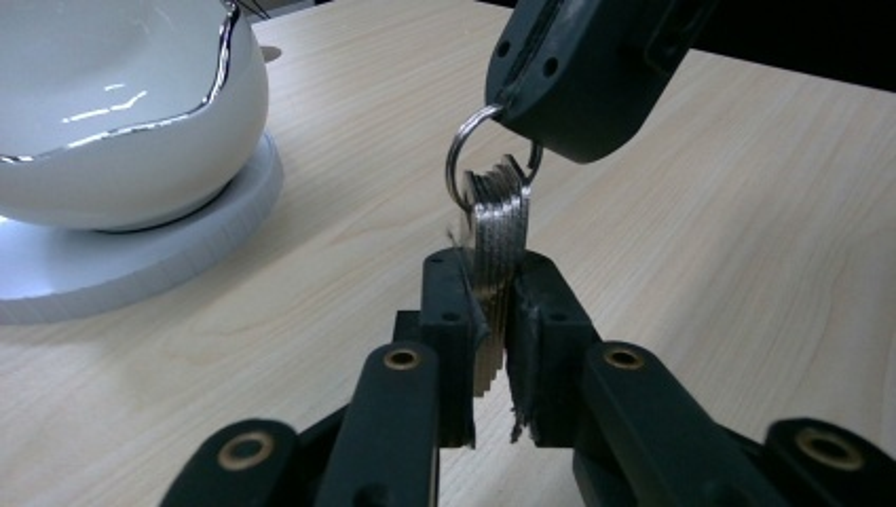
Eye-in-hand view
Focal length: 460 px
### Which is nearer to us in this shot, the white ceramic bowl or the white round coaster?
white round coaster

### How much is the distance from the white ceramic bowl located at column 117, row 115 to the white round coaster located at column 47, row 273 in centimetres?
8.8

